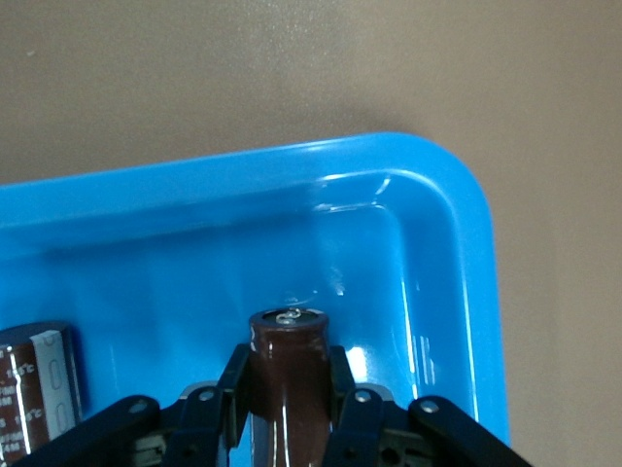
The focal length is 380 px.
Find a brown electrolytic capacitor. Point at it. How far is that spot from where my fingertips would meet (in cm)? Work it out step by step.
Where the fingertips would meet: at (290, 380), depth ~ 16.4 cm
Brown electrolytic capacitor: at (289, 341), depth ~ 12.5 cm
Ahead = object depth - fingertip depth = 12.5 - 16.4 = -3.9 cm
Right of the fingertips ~ 0.2 cm
Down from the fingertips ~ -2.8 cm
Straight-line distance = sqrt(ahead**2 + right**2 + down**2) = sqrt((-3.9)**2 + 0.2**2 + (-2.8)**2) = 4.8 cm
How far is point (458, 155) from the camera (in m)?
0.156
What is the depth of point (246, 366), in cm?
14.4
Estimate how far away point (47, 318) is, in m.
0.151
